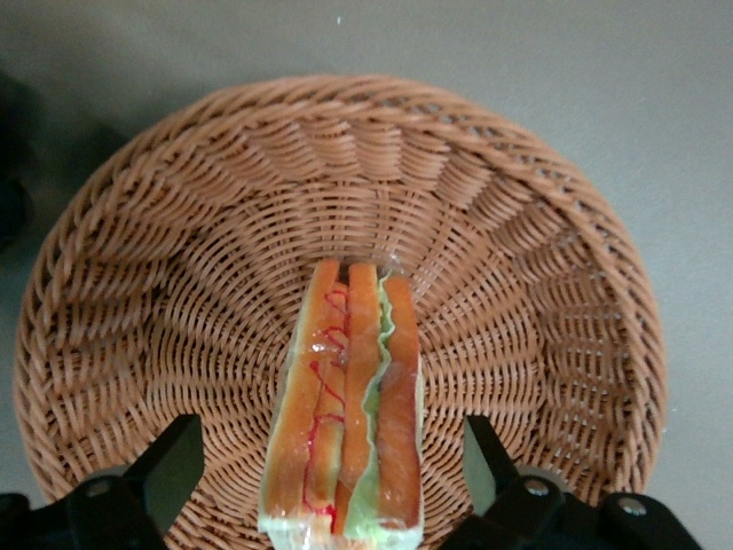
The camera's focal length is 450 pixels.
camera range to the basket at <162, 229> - 21.0 centimeters
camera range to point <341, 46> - 21.6 centimeters
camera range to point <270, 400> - 24.3 centimeters
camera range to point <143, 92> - 22.0 centimeters
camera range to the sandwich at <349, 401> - 15.0 centimeters
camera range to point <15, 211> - 22.3 centimeters
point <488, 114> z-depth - 17.0 centimeters
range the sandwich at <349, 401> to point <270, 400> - 10.7 centimeters
